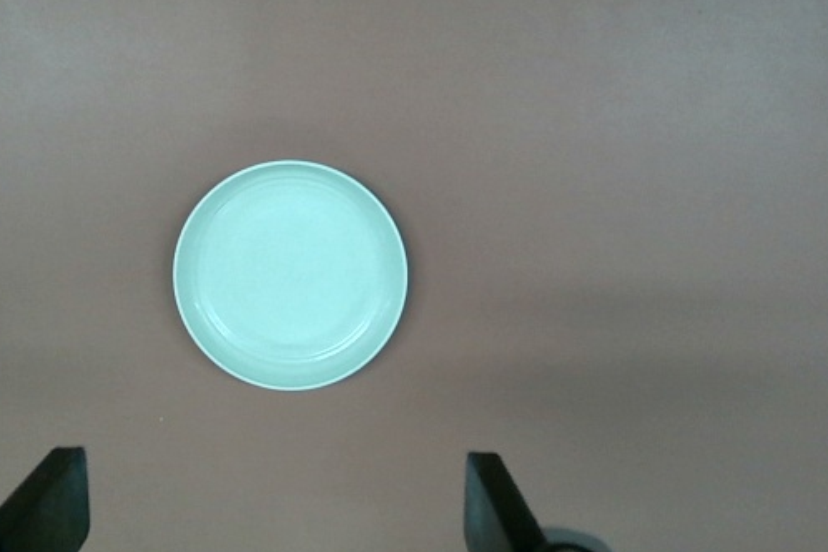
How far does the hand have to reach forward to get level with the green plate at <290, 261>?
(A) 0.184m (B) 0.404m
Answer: B
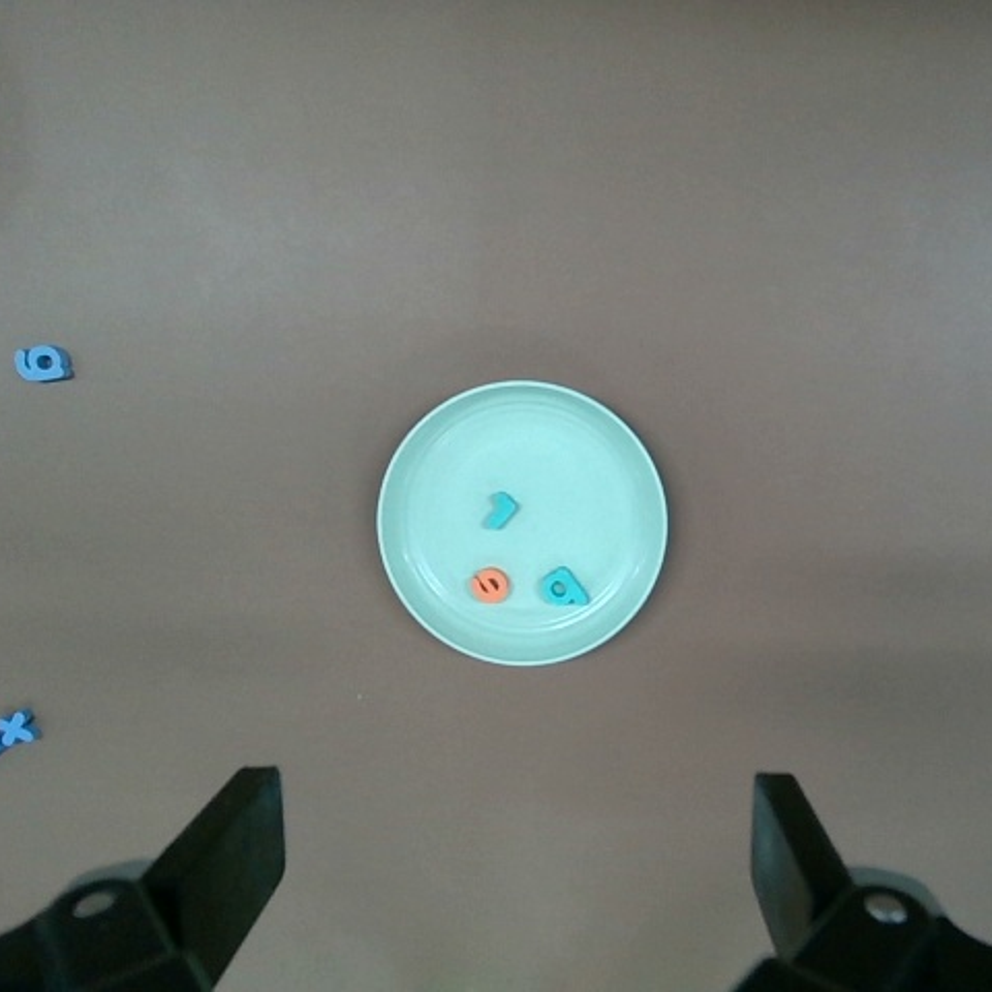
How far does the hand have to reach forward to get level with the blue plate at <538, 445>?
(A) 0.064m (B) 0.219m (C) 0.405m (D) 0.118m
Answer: C
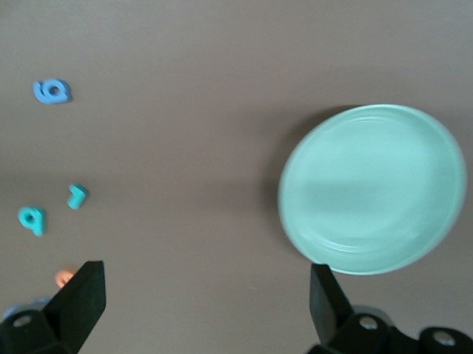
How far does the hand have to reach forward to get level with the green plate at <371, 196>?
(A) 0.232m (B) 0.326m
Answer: A
